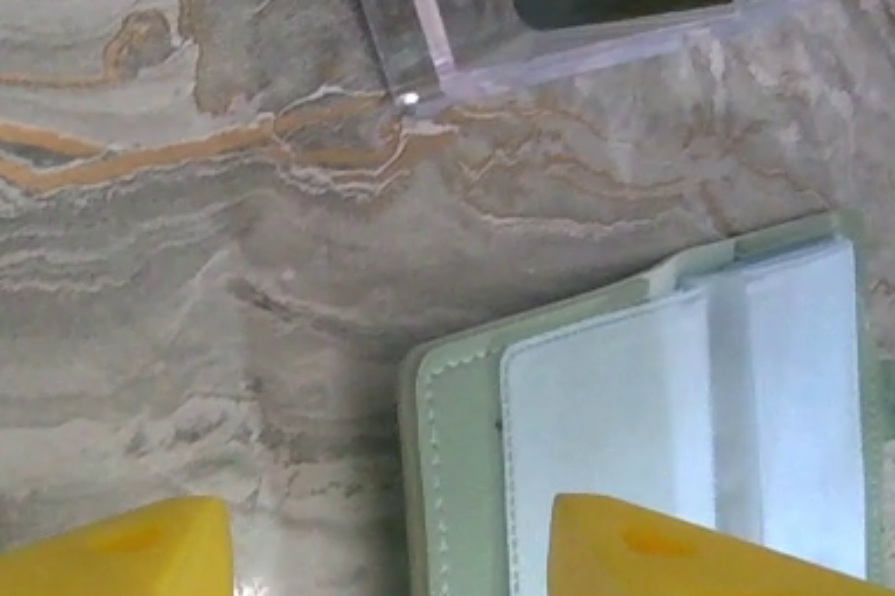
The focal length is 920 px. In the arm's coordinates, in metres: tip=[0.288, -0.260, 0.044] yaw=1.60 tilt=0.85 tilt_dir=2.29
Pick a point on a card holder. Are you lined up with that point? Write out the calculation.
Card holder: at (646, 410)
Where the gripper would land, going straight down: (231, 488)
Offset right in the picture ≈ 0.073 m
Offset up in the picture ≈ 0.003 m
Picture right, in the arm's axes = (cos(yaw), sin(yaw)) = (cos(1.60), sin(1.60)) = (-0.029, 1.000)
Picture up, in the arm's axes = (-sin(yaw), cos(yaw)) = (-1.000, -0.029)
Move = offset right · picture right + offset up · picture up = 0.073 · (-0.029, 1.000) + 0.003 · (-1.000, -0.029) = (-0.005, 0.073) m
Target = tip + move = (0.288, -0.260) + (-0.005, 0.073) = (0.283, -0.187) m
Distance to move = √((-0.005)² + 0.073²) = 0.073 m
Lined up (within 0.02 m)? 0.073 ≥ 0.02, so no
